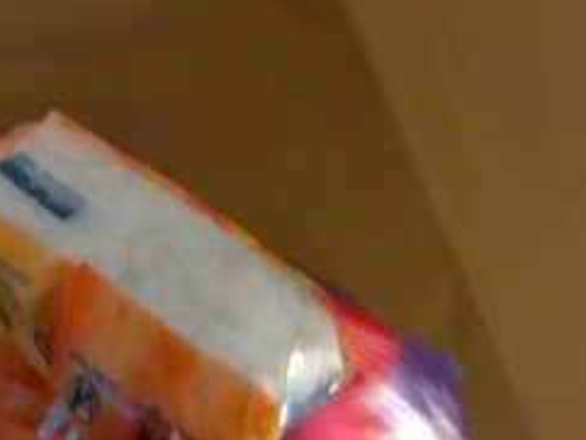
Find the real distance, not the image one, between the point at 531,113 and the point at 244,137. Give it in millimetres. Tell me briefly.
The point at 244,137 lies at a distance from the point at 531,113 of about 213 millimetres.
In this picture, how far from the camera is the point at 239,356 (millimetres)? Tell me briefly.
In this image, the depth of the point at 239,356 is roughly 78 millimetres.
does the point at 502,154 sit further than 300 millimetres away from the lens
Yep
